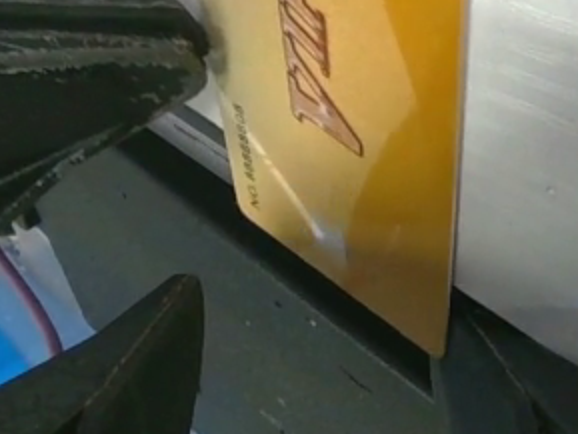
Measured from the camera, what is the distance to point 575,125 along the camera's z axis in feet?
0.27

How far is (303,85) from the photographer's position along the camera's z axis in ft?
0.40

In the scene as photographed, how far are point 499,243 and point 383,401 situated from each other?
0.206 ft

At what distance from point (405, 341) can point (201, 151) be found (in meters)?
0.07

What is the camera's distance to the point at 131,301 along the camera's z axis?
271mm

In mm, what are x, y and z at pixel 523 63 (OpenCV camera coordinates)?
(25, -17, 84)

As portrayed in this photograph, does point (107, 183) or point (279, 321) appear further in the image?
point (107, 183)

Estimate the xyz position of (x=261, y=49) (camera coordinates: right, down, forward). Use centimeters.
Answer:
(-0.4, -2.7, 12.5)

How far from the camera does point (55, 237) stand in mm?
309

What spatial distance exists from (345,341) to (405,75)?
0.234ft

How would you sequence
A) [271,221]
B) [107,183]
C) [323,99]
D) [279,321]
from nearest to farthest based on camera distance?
[323,99]
[271,221]
[279,321]
[107,183]

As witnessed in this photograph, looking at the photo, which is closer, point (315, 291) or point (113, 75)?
point (113, 75)

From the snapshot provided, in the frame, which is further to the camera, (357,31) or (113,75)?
(113,75)

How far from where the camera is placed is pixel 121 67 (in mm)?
125

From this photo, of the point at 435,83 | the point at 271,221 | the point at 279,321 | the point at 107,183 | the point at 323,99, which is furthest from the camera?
the point at 107,183

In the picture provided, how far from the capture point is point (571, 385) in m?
0.09

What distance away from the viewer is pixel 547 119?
0.09 m

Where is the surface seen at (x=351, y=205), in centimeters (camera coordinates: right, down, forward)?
(1.0, -0.2, 12.9)

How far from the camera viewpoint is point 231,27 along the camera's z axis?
12.8cm

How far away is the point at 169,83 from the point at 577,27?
75mm

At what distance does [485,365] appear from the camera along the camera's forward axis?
0.10m

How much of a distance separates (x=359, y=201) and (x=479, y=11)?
4.8 centimetres

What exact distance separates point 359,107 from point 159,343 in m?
0.04
